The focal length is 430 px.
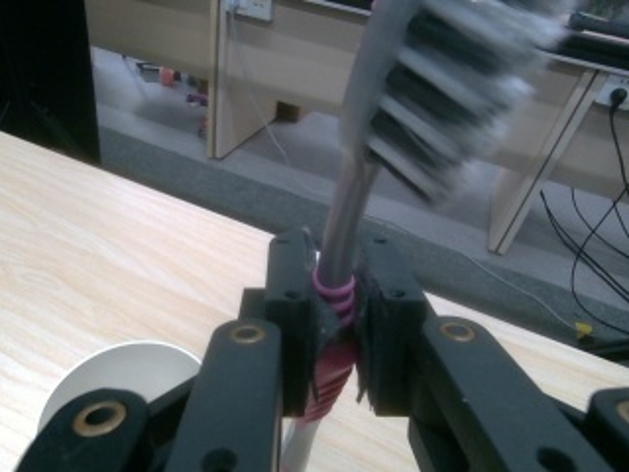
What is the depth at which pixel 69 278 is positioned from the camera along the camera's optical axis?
34.7 cm

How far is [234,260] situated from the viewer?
0.401m

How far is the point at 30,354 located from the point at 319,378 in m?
0.288

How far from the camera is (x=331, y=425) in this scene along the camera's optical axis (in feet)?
0.948

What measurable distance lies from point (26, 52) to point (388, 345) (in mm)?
1485

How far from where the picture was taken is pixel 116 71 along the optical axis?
235.3 cm

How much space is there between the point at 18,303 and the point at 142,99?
6.725 feet

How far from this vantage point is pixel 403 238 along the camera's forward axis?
1.587 meters

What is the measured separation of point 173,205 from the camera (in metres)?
0.453

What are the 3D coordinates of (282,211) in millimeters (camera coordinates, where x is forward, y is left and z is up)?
(1549, 120, 89)

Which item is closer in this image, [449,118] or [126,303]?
[449,118]

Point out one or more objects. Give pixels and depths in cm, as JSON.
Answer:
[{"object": "toothbrush", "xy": [421, 89], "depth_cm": 6.6}]

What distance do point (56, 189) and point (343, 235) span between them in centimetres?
45.8

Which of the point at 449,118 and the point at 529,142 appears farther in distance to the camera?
the point at 529,142

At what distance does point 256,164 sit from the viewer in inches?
70.27

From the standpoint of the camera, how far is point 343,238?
0.267 ft

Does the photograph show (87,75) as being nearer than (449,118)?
No

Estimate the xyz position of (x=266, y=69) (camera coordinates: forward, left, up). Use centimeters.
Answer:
(150.1, 17.2, 58.7)
